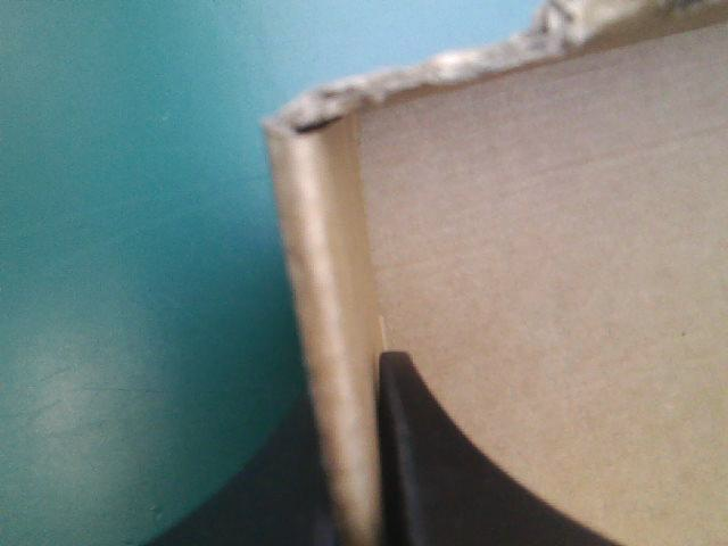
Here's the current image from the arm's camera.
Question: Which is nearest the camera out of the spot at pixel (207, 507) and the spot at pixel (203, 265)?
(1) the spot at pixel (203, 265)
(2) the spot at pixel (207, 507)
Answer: 2

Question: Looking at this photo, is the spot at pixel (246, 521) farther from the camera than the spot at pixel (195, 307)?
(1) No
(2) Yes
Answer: 1

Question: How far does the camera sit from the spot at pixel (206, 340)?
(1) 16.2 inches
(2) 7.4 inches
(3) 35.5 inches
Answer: 2

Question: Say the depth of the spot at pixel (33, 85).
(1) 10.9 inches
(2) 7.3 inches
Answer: 2

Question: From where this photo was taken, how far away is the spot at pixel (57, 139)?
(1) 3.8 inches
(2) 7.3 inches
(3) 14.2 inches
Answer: 2

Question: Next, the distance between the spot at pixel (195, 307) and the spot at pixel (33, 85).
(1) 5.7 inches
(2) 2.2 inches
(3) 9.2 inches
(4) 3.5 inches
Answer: 4

